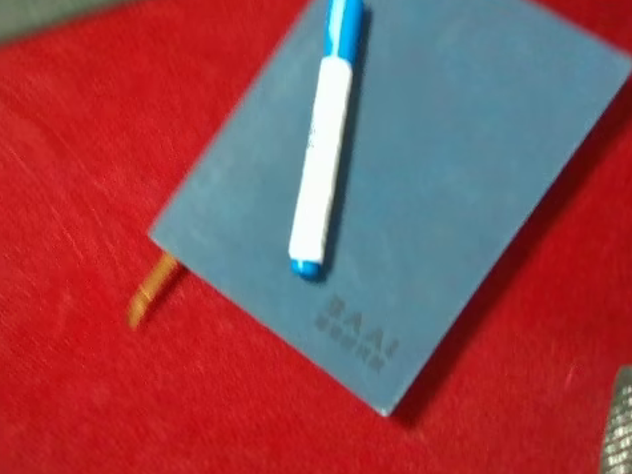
How far must the end effector move forward until its tips are level with the notebook near (482,91), in centimetres? roughly 30.9 cm
